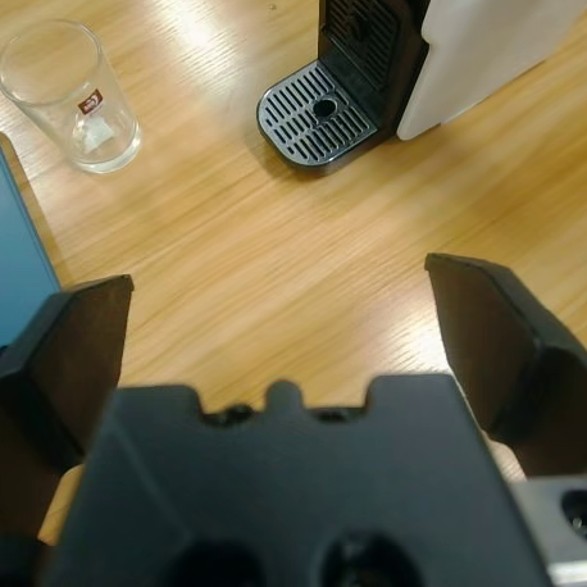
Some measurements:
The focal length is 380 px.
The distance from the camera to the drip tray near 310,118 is 30.5 centimeters.
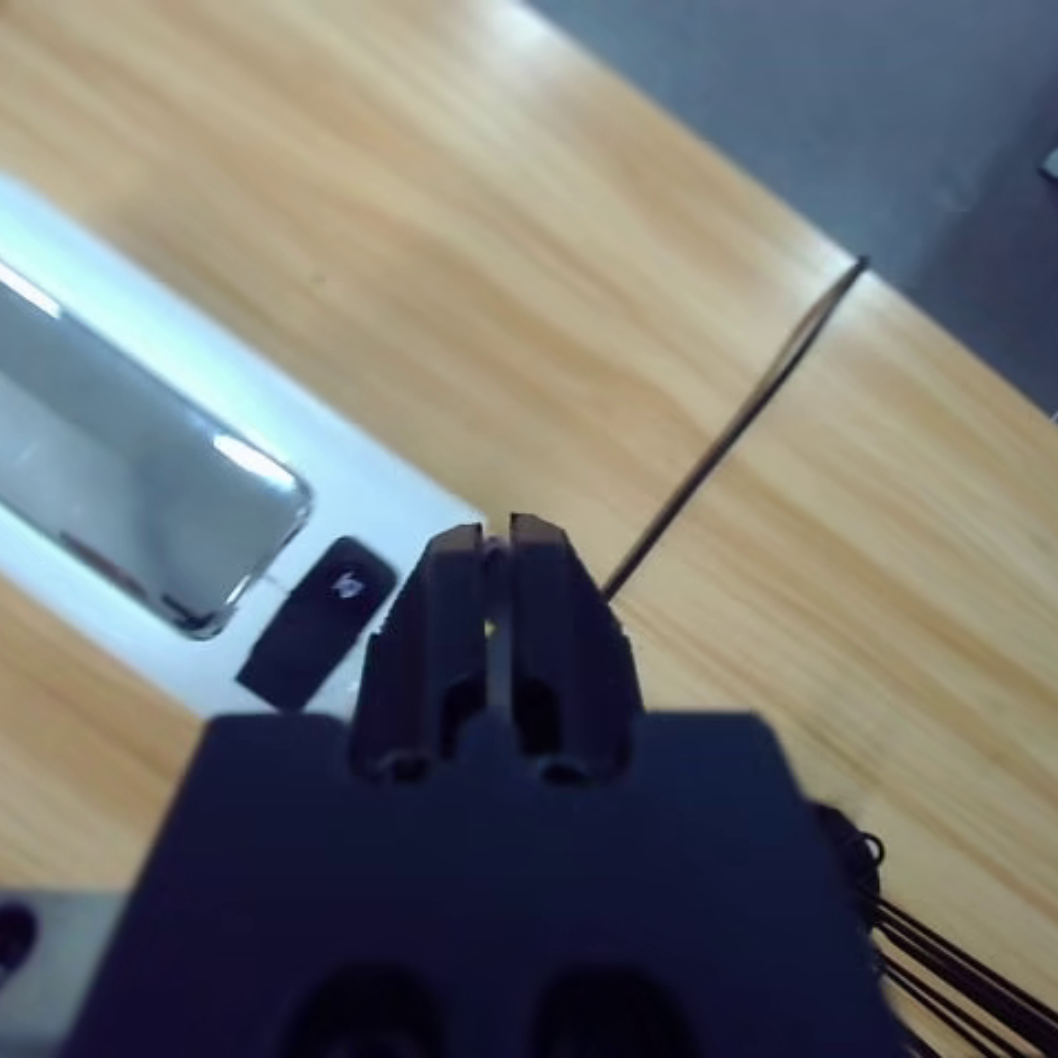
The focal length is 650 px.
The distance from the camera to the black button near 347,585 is 17.0 centimeters.
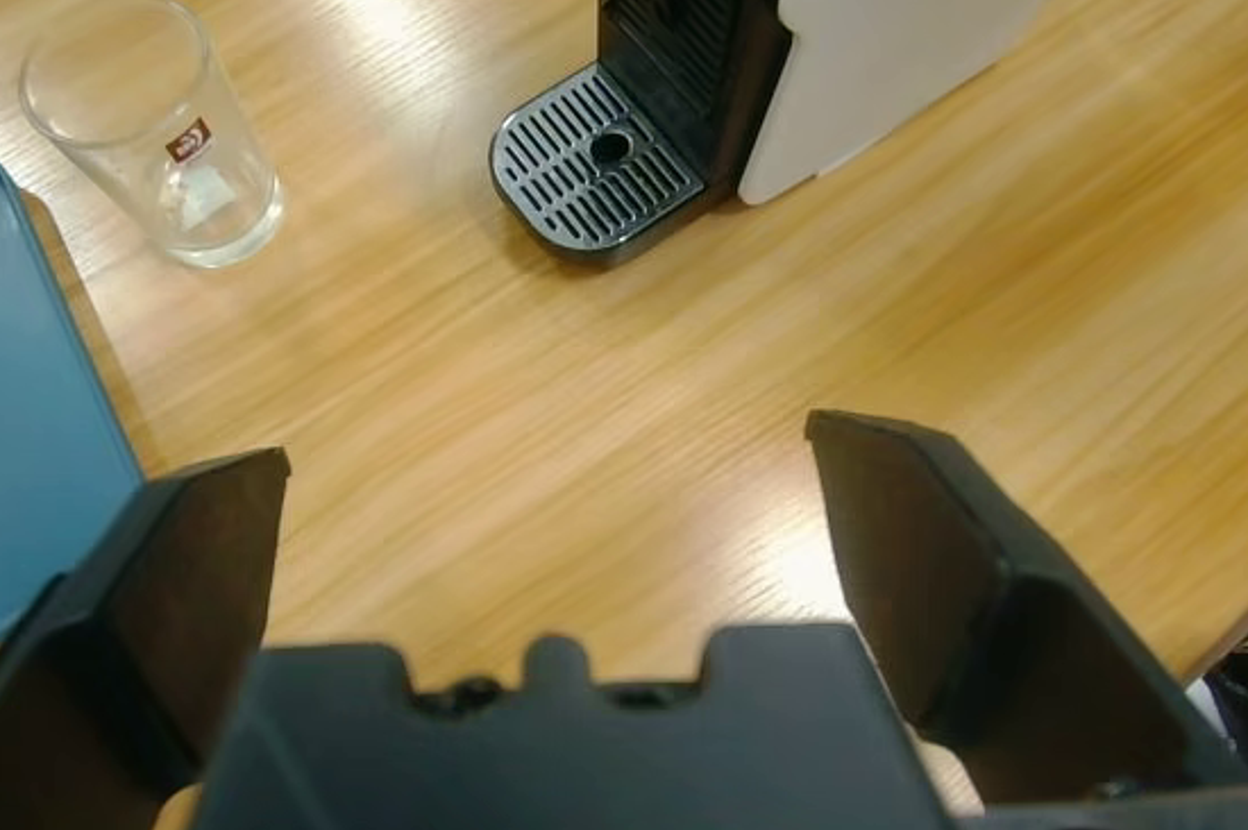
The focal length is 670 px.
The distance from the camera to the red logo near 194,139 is 25.5 centimeters.
